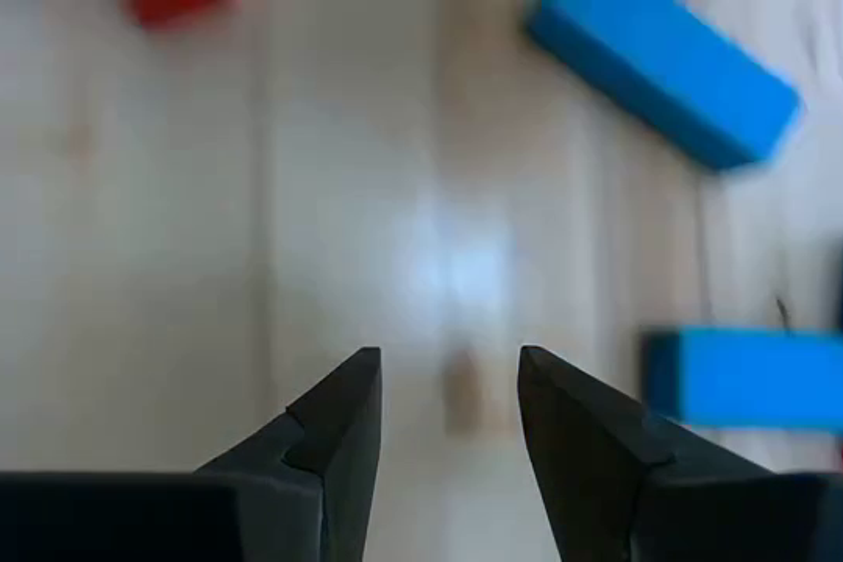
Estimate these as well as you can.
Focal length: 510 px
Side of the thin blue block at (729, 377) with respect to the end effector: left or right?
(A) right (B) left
(A)
